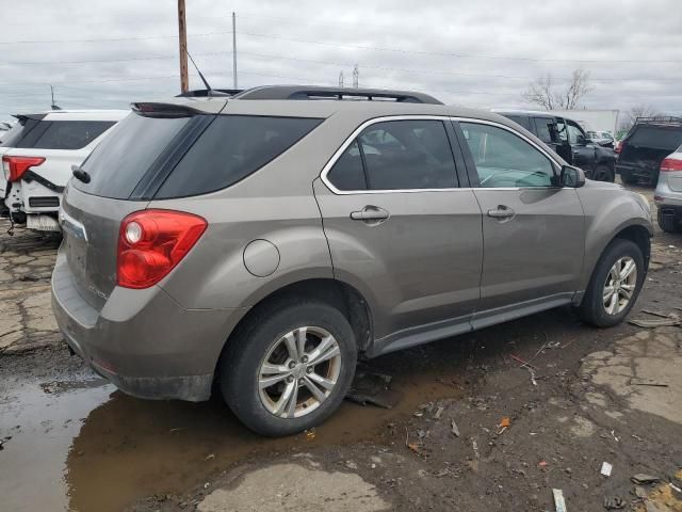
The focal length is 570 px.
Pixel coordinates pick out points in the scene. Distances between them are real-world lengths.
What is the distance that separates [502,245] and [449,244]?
0.48m

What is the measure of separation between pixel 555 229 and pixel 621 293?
47.4 inches

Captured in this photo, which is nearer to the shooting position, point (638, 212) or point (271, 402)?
point (271, 402)

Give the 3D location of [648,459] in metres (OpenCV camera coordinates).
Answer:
(1.55, 1.02, 2.87)

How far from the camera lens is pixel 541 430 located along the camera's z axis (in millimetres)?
3119

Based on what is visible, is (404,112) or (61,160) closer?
(404,112)

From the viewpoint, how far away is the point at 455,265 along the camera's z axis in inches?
134

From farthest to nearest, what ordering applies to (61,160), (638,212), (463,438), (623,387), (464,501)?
(61,160), (638,212), (623,387), (463,438), (464,501)

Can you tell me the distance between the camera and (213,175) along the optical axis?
2660mm

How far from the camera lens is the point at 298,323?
285 cm

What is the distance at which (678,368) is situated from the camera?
155 inches

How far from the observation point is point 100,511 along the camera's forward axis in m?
2.46

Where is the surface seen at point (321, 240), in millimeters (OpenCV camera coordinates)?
(-98, -77, 2826)

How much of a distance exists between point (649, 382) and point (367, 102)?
8.43ft

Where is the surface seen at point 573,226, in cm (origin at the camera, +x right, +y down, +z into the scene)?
(166, -21, 406)

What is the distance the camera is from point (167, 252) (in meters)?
2.49

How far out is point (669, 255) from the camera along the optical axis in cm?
759

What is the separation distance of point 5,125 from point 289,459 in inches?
1014

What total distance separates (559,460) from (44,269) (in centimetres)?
576

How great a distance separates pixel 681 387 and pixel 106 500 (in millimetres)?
3427

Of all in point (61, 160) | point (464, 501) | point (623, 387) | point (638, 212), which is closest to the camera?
point (464, 501)

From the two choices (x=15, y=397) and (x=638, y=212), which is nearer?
(x=15, y=397)

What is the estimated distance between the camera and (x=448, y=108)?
3.62 meters
